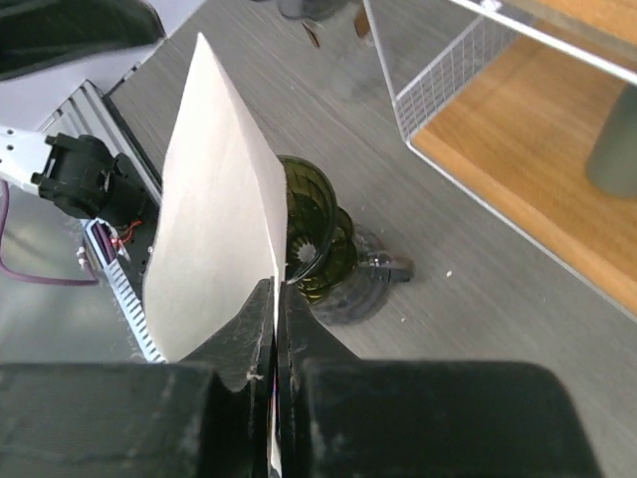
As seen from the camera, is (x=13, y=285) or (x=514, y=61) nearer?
(x=514, y=61)

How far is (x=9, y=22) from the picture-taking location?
0.523ft

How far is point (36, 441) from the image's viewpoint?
2.8cm

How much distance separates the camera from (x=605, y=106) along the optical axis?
0.414 metres

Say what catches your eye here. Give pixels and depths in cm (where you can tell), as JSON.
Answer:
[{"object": "filter", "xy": [213, 209]}, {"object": "dripper", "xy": [309, 234], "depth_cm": 37.2}]

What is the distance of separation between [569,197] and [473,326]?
14.3cm

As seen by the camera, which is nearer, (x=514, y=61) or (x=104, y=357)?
(x=514, y=61)

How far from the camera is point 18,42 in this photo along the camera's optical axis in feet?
0.545

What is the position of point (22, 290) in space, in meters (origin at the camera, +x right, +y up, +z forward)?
(-0.458, -0.079, 0.627)

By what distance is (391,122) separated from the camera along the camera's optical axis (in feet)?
1.634

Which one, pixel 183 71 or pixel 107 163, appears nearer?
pixel 107 163

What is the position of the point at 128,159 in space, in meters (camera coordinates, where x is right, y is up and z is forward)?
(-0.284, 0.118, 0.622)

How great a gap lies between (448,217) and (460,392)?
0.427 m

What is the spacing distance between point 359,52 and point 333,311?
1.093 ft

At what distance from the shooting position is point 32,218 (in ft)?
2.197

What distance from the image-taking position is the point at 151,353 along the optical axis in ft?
1.673

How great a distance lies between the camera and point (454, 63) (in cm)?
42.4

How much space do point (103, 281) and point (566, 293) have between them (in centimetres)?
54.6
